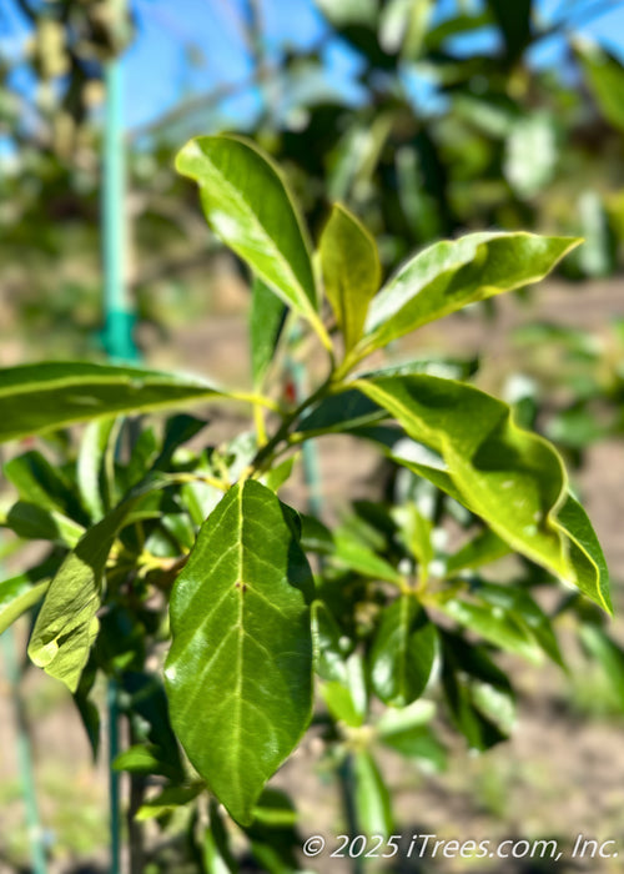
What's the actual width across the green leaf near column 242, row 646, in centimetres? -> 4.8 cm
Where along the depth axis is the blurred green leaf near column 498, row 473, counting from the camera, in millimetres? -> 390 mm
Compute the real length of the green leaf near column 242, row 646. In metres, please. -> 0.116 m
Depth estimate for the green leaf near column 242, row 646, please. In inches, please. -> 16.1 in
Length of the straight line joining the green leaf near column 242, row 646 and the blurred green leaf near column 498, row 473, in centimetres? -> 10.7 cm
